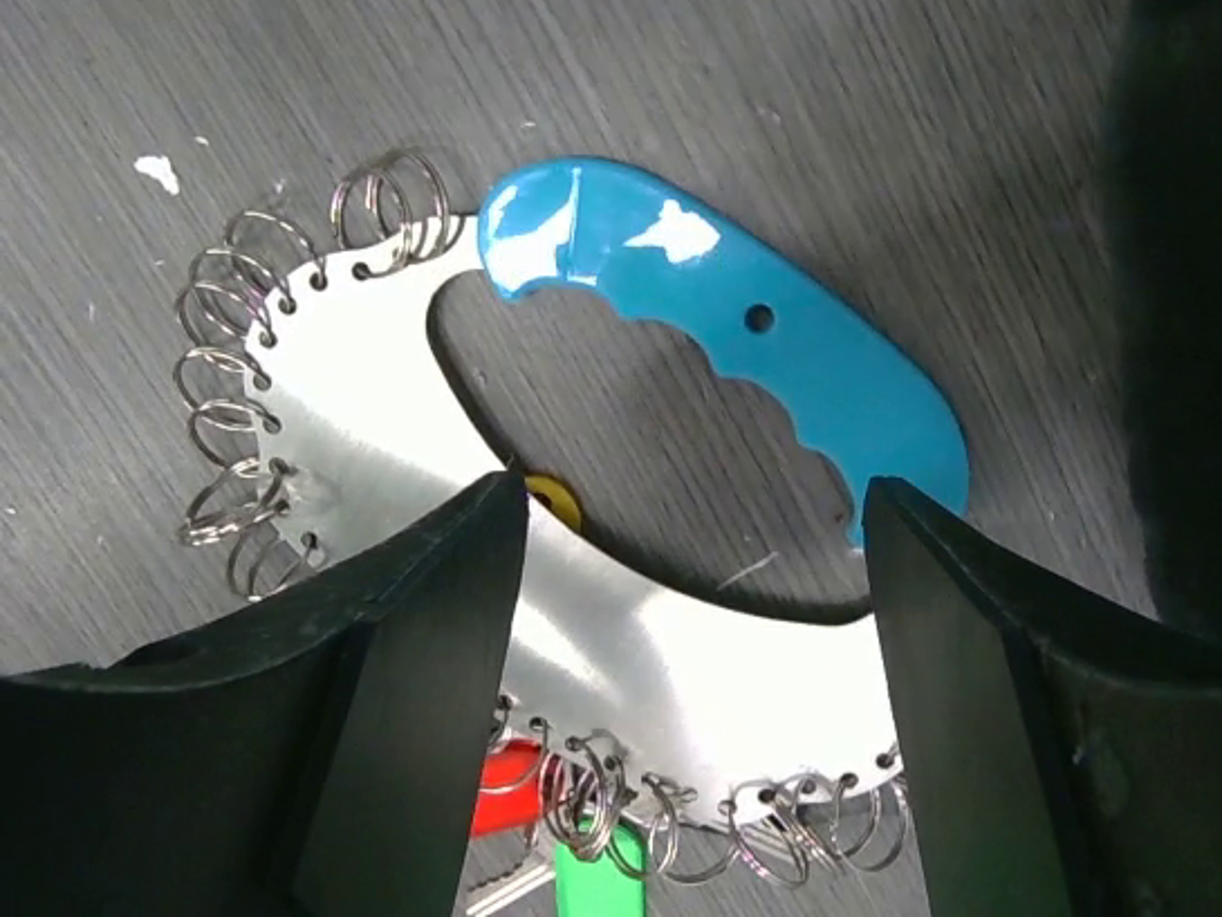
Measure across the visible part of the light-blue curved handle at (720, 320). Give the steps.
Physical span ≈ 11.2 cm
Edge pixels: (496, 186), (968, 468)
Apparent span = √((968 - 496)² + (468 - 186)²) = 550 px
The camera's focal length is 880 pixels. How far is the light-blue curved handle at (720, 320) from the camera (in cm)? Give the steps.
Distance from the camera = focal length × physical span / apparent span = 880 × 11.2 / 550 = 17.9 cm
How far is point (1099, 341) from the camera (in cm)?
17.6
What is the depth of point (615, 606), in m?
0.197
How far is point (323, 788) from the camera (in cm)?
7.2
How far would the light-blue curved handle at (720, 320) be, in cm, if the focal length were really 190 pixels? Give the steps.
Distance from the camera = focal length × physical span / apparent span = 190 × 11.2 / 550 = 3.9 cm
